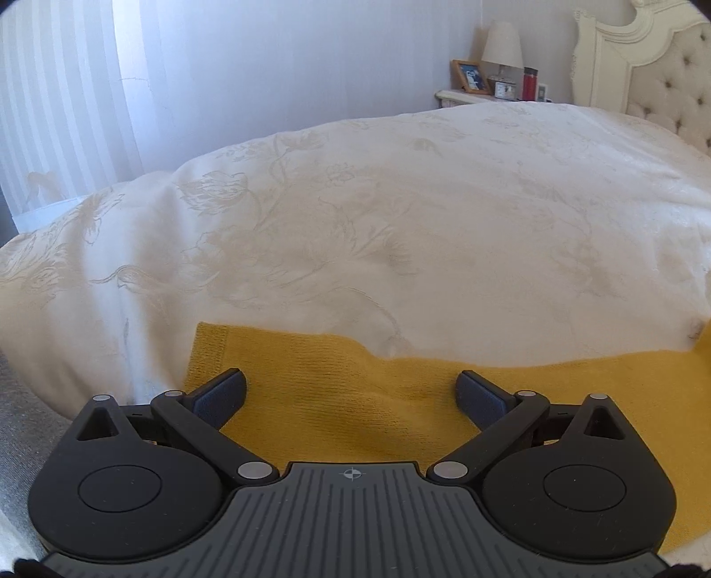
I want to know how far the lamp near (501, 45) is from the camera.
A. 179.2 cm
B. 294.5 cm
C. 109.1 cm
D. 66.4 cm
C. 109.1 cm
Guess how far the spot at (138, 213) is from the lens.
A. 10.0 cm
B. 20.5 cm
B. 20.5 cm
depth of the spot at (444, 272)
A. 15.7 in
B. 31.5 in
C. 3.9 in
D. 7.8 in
D. 7.8 in
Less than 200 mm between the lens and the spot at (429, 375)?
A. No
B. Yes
B. Yes
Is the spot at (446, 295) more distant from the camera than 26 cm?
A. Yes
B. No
B. No
